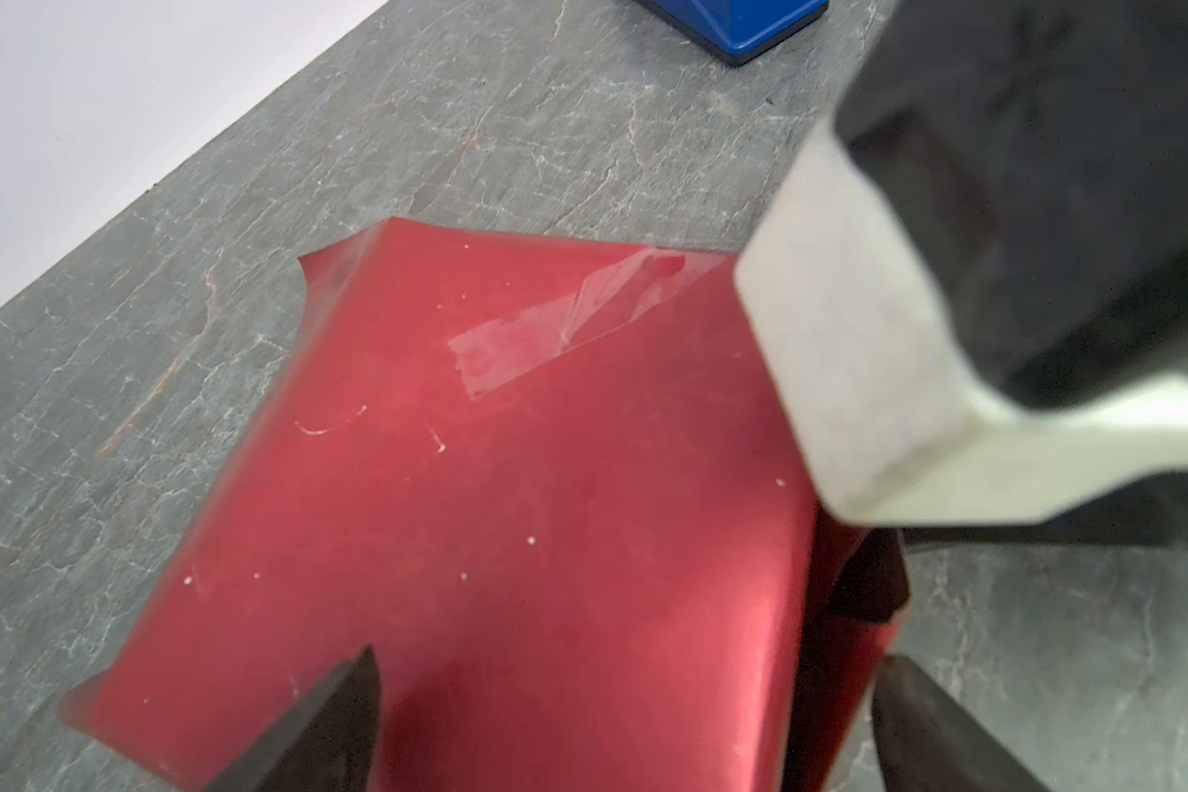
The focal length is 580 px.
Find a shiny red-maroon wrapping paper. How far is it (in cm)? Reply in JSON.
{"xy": [490, 571], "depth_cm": 11.1}
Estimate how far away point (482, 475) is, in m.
0.122
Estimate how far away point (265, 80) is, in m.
0.441
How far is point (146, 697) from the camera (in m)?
0.120
